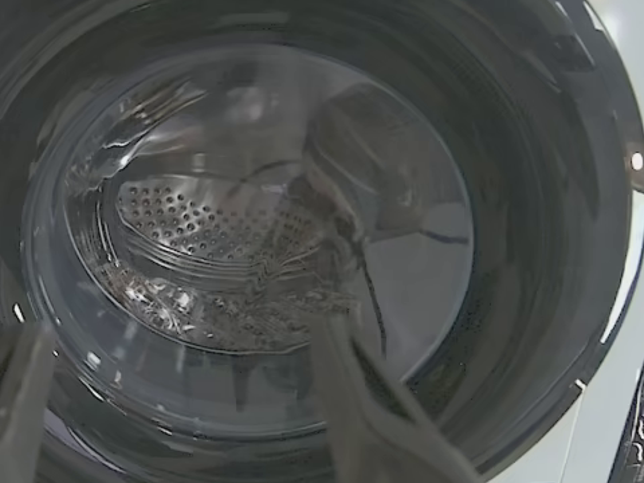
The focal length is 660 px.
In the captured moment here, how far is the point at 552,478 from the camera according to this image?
547 mm

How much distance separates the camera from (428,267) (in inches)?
17.36

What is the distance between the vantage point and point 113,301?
0.441m

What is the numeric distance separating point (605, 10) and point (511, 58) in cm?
5.9

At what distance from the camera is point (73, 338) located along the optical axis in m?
0.425

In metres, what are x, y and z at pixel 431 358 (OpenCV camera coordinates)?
(0.070, 0.079, 0.462)

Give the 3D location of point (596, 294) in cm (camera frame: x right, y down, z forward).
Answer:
(15.3, 3.0, 41.0)

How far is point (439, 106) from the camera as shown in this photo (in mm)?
375

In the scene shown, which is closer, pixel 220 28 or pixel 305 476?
pixel 220 28

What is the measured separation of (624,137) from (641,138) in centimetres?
1.1

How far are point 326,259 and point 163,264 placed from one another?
4.40 inches

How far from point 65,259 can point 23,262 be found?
0.028 metres

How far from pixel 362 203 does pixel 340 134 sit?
0.050 metres

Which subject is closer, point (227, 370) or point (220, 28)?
point (220, 28)

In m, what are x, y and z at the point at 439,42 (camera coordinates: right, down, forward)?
(0.057, -0.101, 0.349)

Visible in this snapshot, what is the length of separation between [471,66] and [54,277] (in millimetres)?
280

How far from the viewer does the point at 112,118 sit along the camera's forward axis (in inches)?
14.67

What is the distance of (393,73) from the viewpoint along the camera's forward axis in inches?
14.42

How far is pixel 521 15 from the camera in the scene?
13.12 inches

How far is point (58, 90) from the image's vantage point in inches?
13.51
